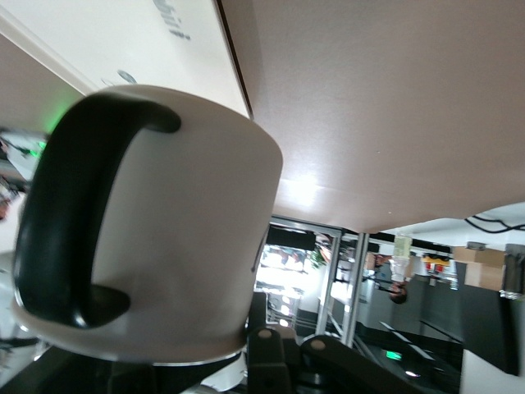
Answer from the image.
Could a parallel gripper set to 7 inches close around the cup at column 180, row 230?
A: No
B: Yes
B
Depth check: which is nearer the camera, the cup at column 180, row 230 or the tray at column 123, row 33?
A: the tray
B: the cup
B
